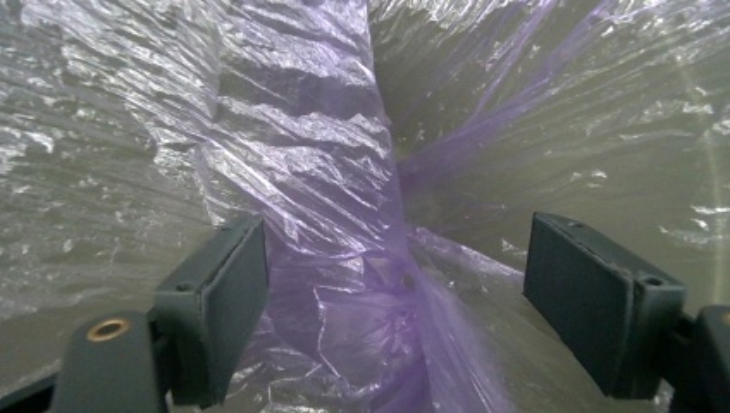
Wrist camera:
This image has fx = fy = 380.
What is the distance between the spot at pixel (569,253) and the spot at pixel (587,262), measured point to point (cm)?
0.6 cm

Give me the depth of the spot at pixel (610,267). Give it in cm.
6.9 cm

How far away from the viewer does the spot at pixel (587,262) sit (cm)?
7.5 cm

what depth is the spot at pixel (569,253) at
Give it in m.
0.081 m

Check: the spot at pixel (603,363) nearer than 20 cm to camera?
yes

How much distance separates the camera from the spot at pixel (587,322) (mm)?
76 mm

